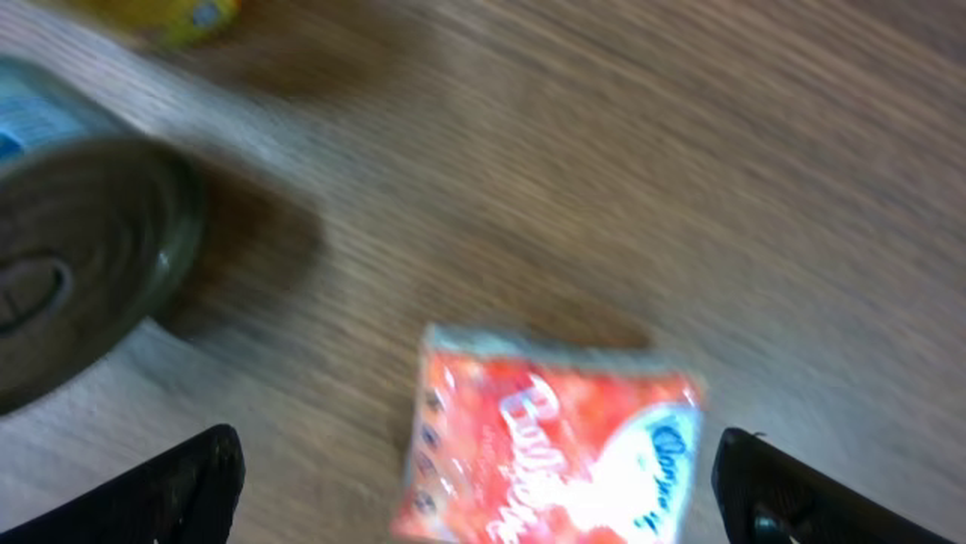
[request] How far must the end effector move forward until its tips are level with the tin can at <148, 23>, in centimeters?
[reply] 6.4 centimeters
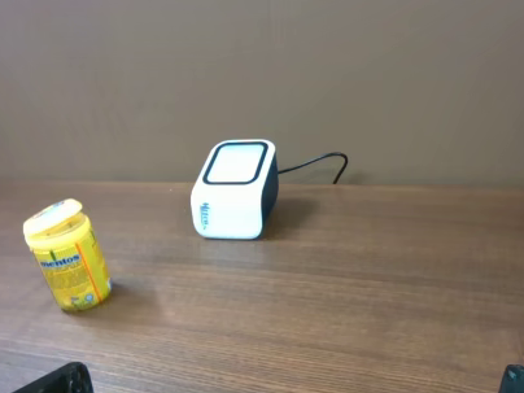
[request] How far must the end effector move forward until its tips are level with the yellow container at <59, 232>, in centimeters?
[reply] 27.3 centimeters
